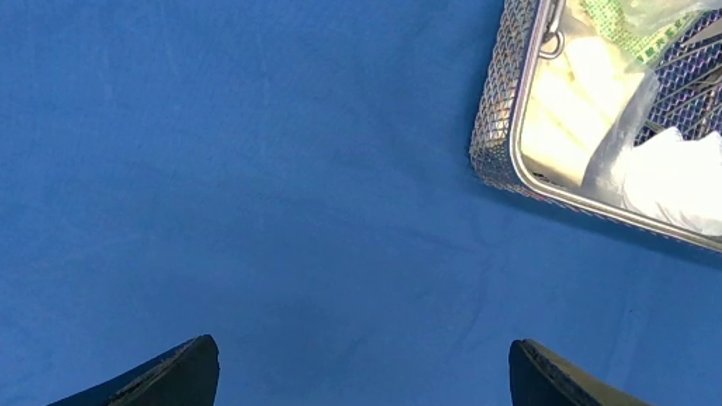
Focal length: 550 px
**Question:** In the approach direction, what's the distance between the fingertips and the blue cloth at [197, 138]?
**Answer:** The blue cloth at [197, 138] is 6.6 in ahead.

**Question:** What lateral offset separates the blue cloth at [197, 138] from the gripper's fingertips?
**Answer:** Around 3.9 in to the left.

